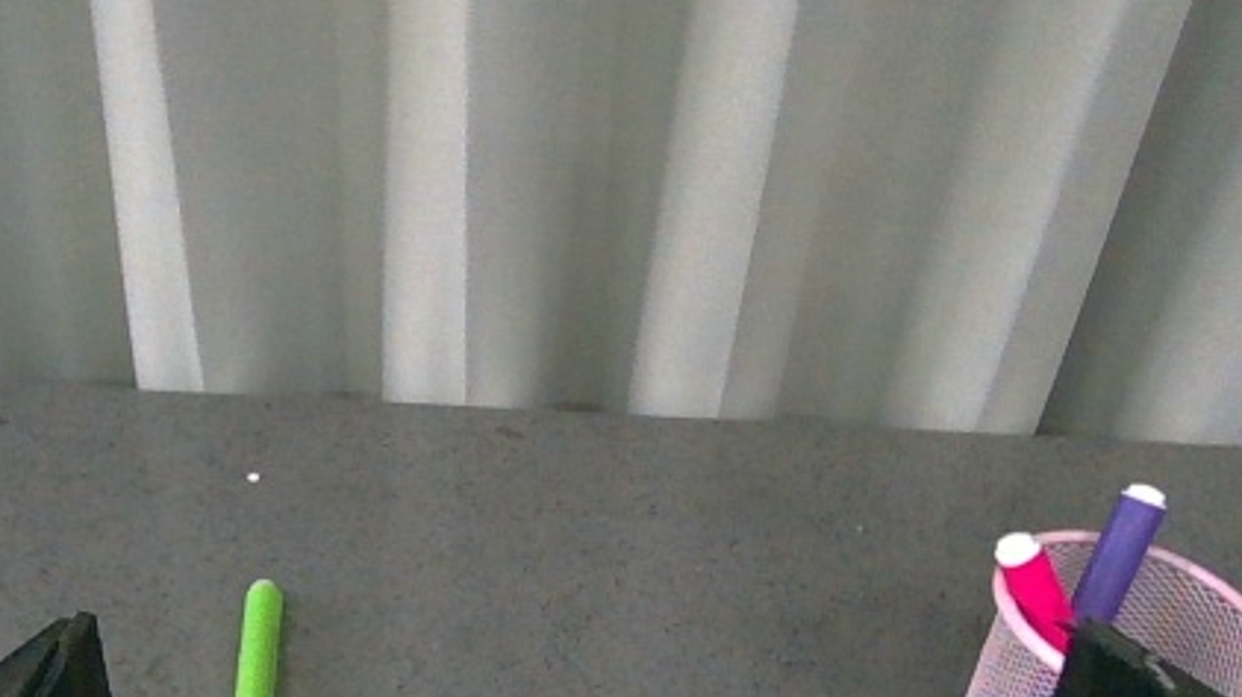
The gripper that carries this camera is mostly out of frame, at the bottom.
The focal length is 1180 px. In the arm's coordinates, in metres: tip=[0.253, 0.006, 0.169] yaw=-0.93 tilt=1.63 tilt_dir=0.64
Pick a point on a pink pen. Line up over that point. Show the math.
Pink pen: pixel (1028, 572)
Going straight down, the gripper lands: below the image
Gap right in the image ≈ 0.193 m
Gap up in the image ≈ 0.255 m
Image right, in the arm's axes = (cos(yaw), sin(yaw)) = (cos(-0.93), sin(-0.93)) = (0.598, -0.802)
Image up, in the arm's axes = (-sin(yaw), cos(yaw)) = (0.802, 0.598)
Move = gap right * image right + gap up * image up = 0.193 * (0.598, -0.802) + 0.255 * (0.802, 0.598) = (0.320, -0.002) m
New position = tip + move = (0.253, 0.006) + (0.320, -0.002) = (0.573, 0.004) m
Distance to move = sqrt(0.320^2 + (-0.002)^2) = 0.320 m
Already lined up (within 0.02 m)? 0.320 >= 0.02, so no
